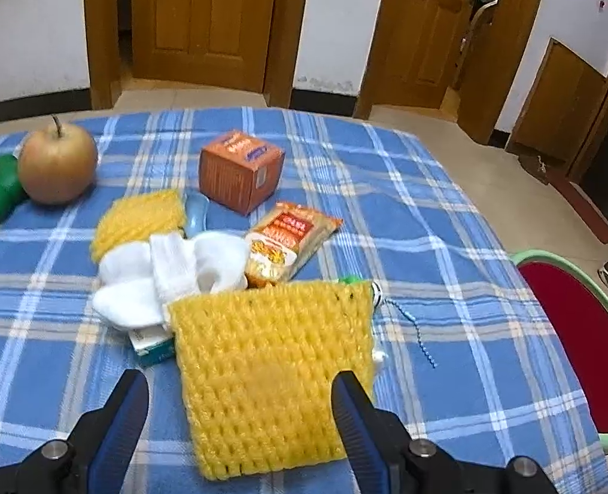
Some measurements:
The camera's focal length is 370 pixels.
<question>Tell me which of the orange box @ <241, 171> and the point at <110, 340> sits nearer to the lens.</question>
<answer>the point at <110, 340></answer>
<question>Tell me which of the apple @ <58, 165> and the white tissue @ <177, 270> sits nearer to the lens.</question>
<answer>the white tissue</answer>
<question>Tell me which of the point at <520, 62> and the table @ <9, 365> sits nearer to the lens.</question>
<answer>the table @ <9, 365></answer>
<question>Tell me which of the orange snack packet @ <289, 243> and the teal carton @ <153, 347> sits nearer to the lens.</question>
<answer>the teal carton</answer>
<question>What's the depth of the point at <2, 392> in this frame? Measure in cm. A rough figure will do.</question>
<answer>14 centimeters</answer>
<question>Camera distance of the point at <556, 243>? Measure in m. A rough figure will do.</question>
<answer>1.52 meters</answer>
